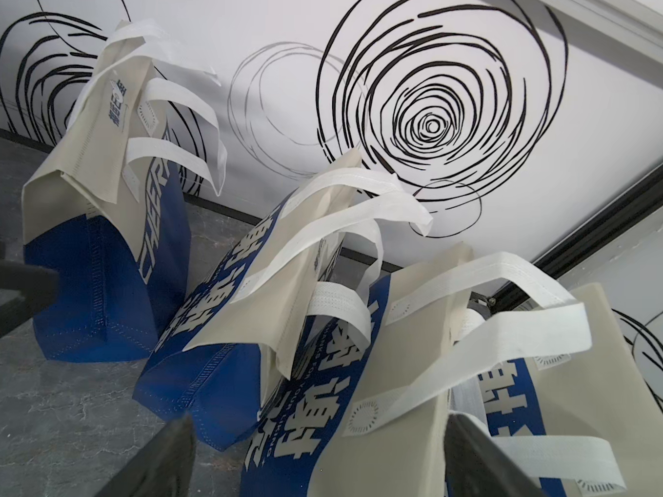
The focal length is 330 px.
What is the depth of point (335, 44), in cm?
40.6
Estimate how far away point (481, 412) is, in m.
0.279
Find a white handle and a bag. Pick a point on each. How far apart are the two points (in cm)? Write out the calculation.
White handle: at (393, 205), depth ≈ 23.9 cm
Bag: at (217, 366), depth ≈ 28.8 cm
Gap across the image ≈ 19.1 cm
Depth gap = 28.8 - 23.9 = 4.9 cm
Distance = √(gap across the image² + depth gap²) = √(19.1² + 4.9²) = 19.7 cm
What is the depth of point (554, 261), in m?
0.557
